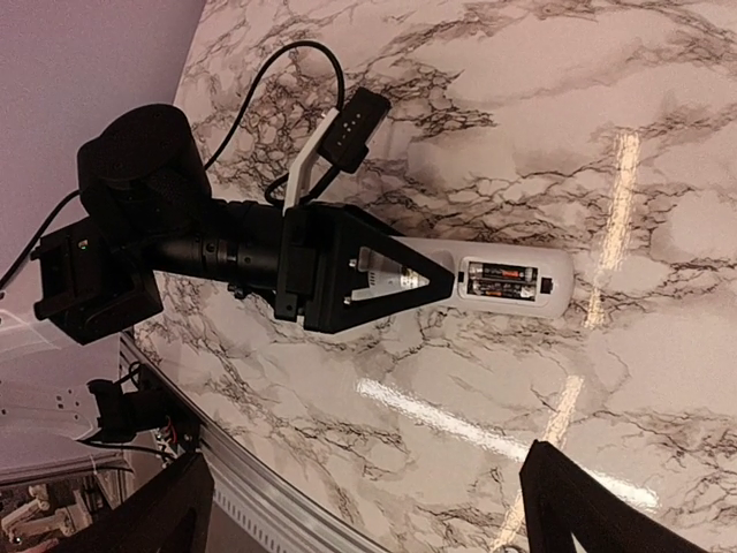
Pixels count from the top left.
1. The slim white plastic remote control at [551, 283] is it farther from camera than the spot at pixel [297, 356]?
no
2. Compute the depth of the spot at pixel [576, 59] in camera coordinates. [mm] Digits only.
233
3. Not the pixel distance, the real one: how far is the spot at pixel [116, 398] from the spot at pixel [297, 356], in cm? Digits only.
30.5
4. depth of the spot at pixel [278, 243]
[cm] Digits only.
23.2
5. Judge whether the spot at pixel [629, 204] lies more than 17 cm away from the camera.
yes
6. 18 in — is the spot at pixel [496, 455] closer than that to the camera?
yes
